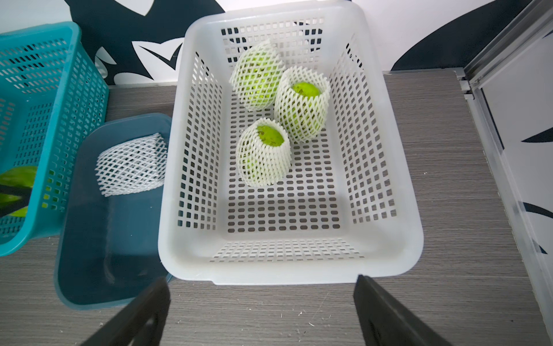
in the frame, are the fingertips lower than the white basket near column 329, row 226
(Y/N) Y.
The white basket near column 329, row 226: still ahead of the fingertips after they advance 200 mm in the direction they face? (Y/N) N
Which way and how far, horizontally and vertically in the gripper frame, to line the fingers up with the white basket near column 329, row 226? You'd move 9.1 cm to the right and 10.3 cm down.
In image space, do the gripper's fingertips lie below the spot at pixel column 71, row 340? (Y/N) N.
